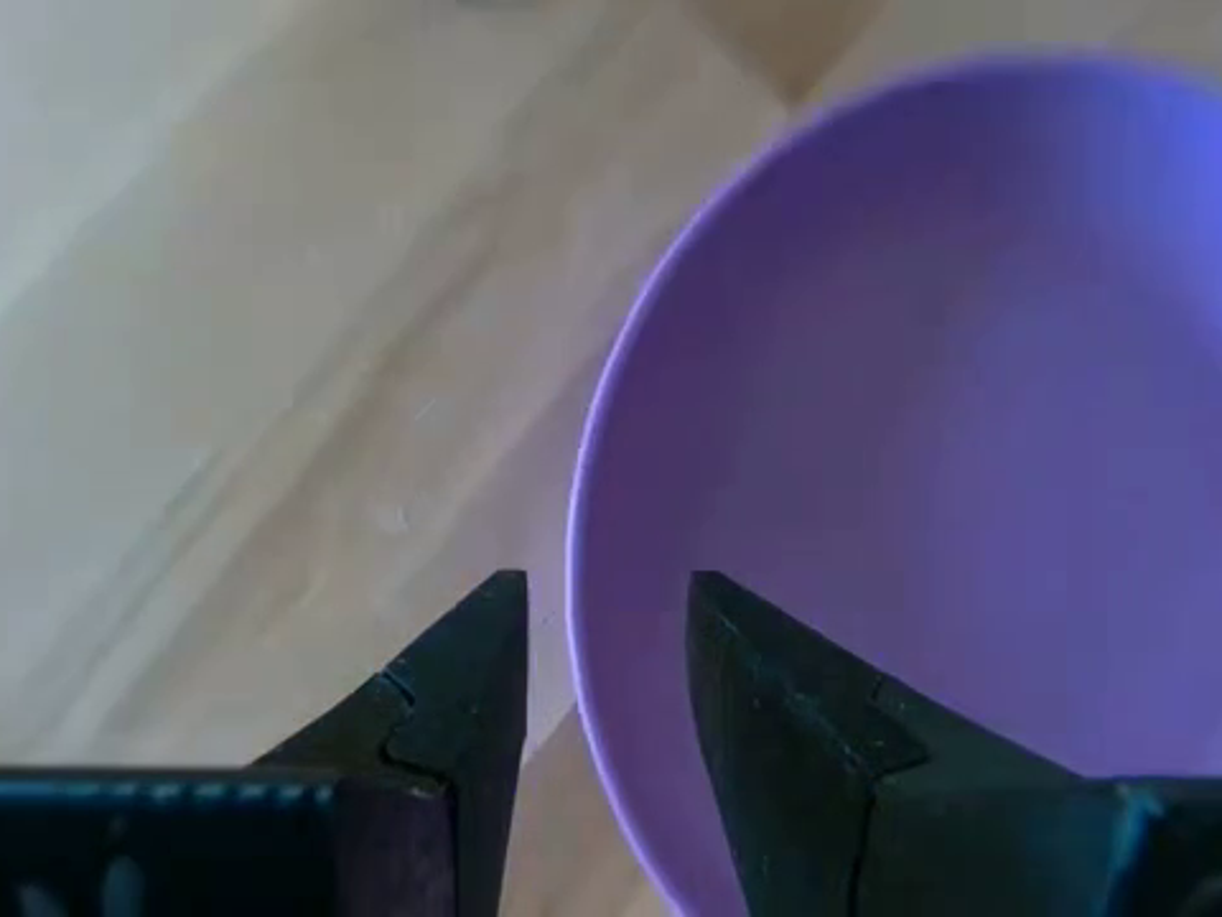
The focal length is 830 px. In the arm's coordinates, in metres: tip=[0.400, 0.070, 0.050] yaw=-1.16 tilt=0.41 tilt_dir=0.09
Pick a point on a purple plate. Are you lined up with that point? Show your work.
Purple plate: at (971, 416)
Where the gripper would land: (574, 583)
Error right in the picture ≈ 0.091 m
Error up in the picture ≈ 0.032 m
Picture right, in the arm's axes = (cos(yaw), sin(yaw)) = (cos(-1.16), sin(-1.16)) = (0.399, -0.917)
Picture up, in the arm's axes = (-sin(yaw), cos(yaw)) = (0.917, 0.399)
Move = error right * picture right + error up * picture up = 0.091 * (0.399, -0.917) + 0.032 * (0.917, 0.399) = (0.066, -0.071) m
Goal = tip + move = (0.400, 0.070) + (0.066, -0.071) = (0.466, -0.001) m
Distance to move = sqrt(0.066^2 + (-0.071)^2) = 0.097 m
Lined up (within 0.02 m)? 0.097 >= 0.02, so no
